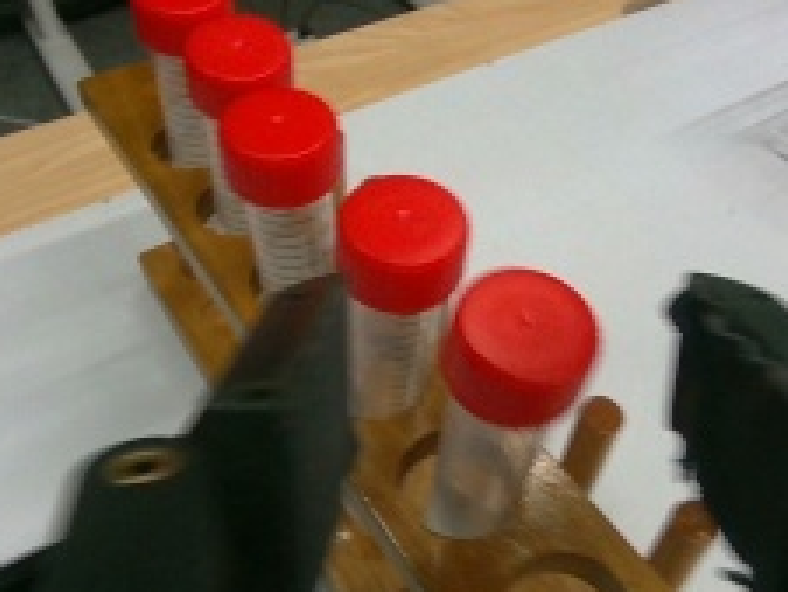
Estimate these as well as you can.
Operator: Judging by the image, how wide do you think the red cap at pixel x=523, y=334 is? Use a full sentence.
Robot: From the image, the width of the red cap at pixel x=523, y=334 is estimated at 0.016 m.
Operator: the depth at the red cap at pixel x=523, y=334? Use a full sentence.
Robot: In this image, the depth of the red cap at pixel x=523, y=334 is roughly 0.086 m.
